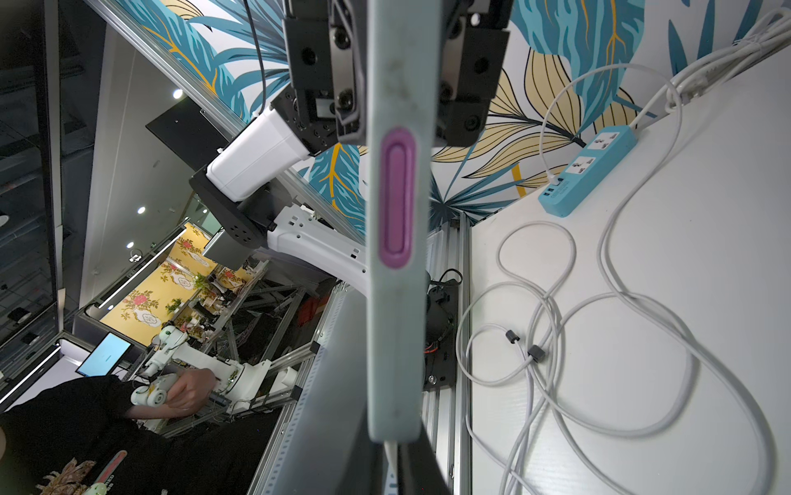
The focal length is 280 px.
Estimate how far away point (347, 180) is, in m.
0.725
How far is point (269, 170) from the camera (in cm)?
31.9
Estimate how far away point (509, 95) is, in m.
0.528
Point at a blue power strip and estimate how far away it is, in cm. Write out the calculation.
Position in the image: (614, 143)
Edge pixels: (576, 158), (600, 181)
Size in pixels = sqrt((600 - 576)^2 + (181 - 158)^2) = 33 px
Actual size: about 5.2 cm
Distance from the camera = focal length * actual size / size in pixels = 280 * 5.2 / 33 = 44.1 cm
